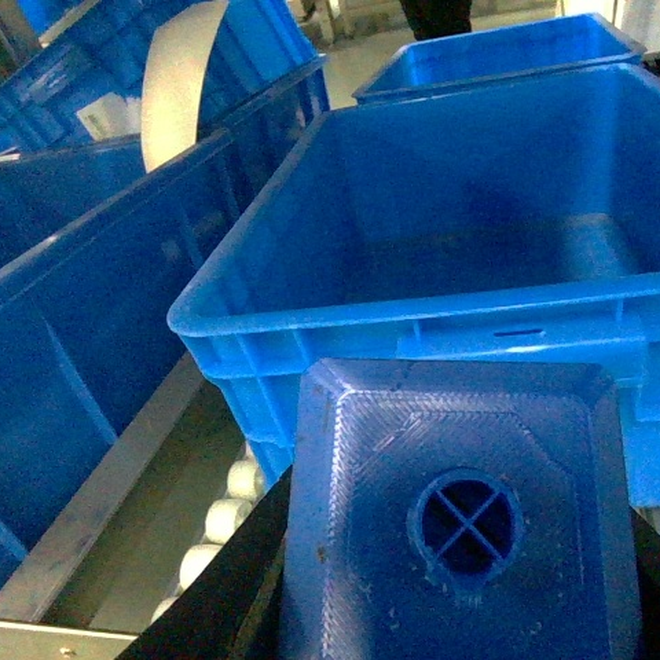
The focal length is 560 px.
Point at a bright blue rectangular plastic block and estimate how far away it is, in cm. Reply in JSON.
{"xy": [66, 281], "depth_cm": 39.4}
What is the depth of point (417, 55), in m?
0.974
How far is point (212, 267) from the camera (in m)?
0.307
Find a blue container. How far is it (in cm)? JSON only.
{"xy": [461, 519], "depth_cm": 6.5}
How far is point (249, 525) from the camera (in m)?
0.076
